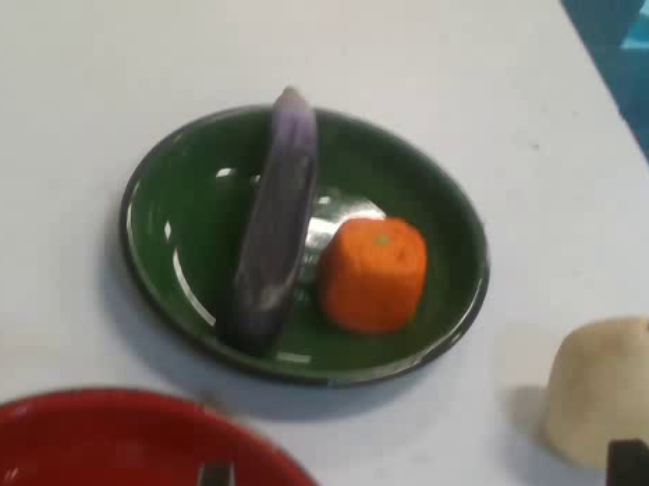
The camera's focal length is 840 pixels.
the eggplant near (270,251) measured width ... 0.034 m
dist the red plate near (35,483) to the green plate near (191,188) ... 0.225 m
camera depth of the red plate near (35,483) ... 0.408 m
